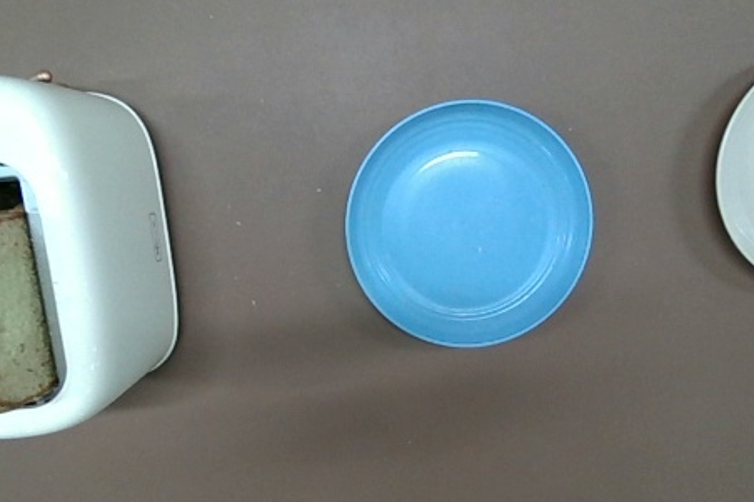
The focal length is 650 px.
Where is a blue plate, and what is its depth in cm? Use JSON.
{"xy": [467, 229], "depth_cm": 53.5}
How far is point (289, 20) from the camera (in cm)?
51.2
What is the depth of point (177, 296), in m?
0.550
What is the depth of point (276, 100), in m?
0.523
